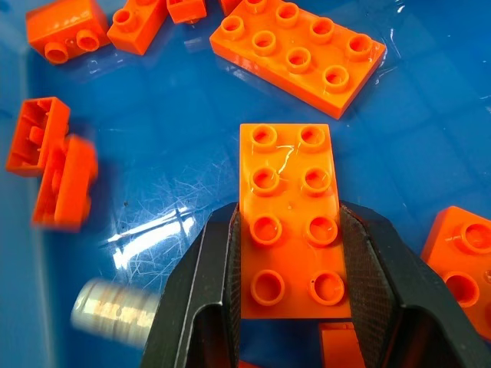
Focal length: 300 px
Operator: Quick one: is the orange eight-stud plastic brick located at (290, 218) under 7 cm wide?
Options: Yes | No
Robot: Yes
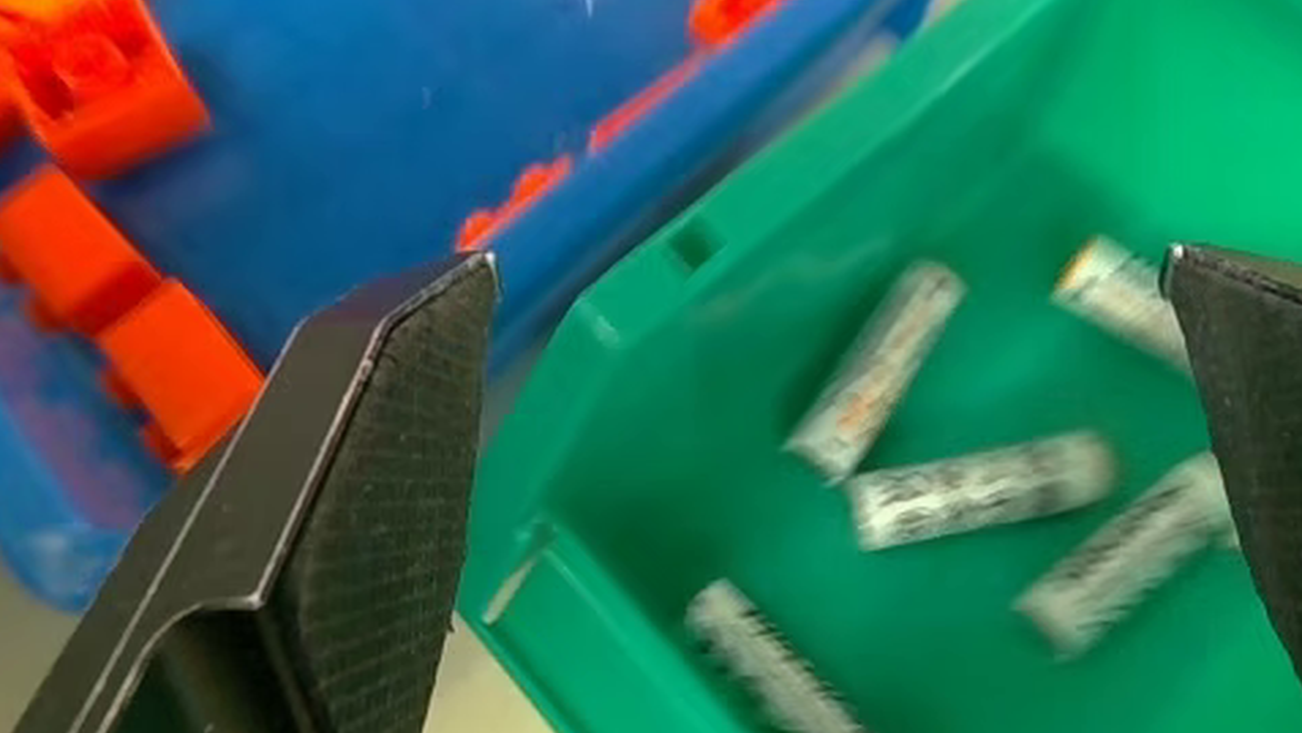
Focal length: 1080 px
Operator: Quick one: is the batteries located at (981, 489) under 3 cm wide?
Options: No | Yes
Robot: Yes
